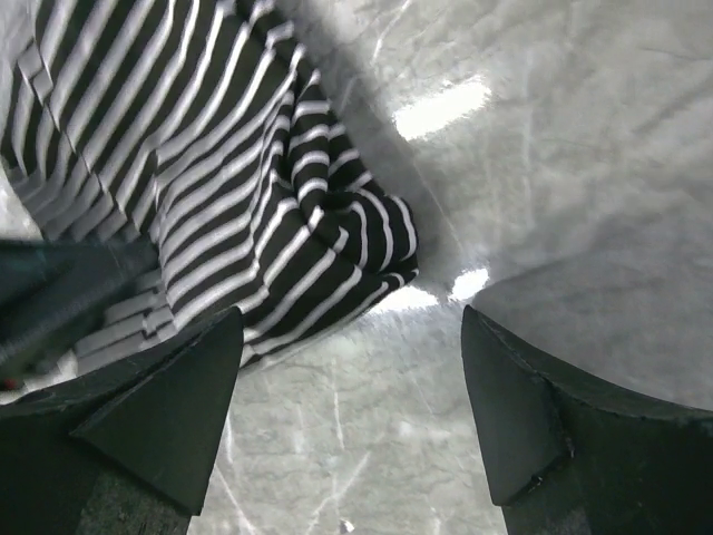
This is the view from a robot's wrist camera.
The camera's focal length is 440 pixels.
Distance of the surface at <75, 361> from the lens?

approx. 22.2 centimetres

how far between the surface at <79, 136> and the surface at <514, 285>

approx. 21.6 centimetres

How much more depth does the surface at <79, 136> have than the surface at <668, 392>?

approx. 9.0 centimetres

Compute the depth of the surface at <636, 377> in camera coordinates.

approx. 12.9 centimetres

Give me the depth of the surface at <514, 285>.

approx. 13.9 centimetres

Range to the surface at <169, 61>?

approx. 17.3 centimetres

